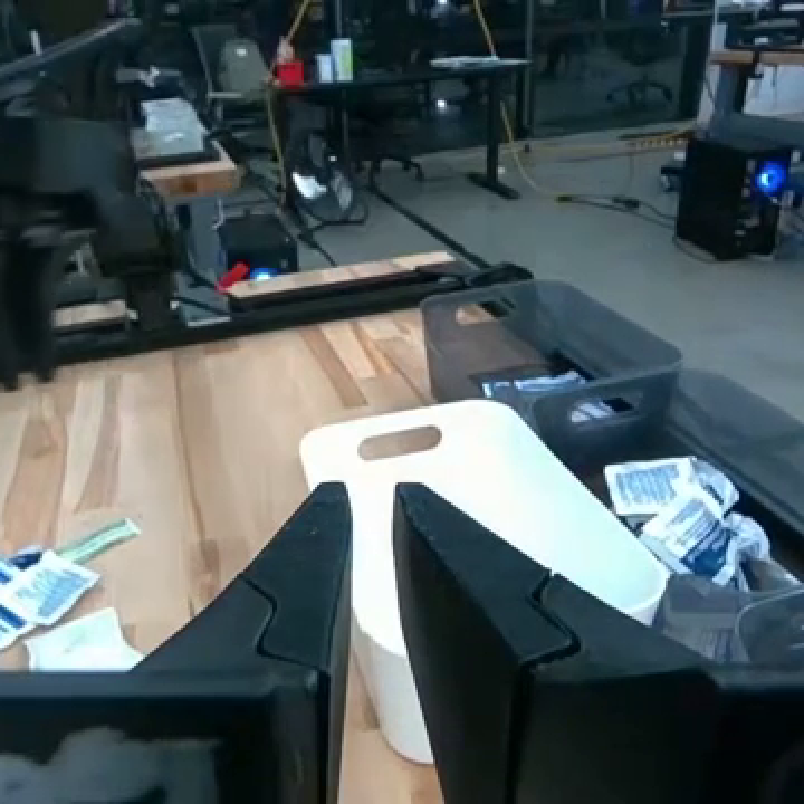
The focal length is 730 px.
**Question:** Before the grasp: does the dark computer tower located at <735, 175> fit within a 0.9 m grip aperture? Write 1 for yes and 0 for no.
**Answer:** 1

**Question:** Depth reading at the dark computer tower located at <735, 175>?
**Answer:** It's about 2.93 m away.

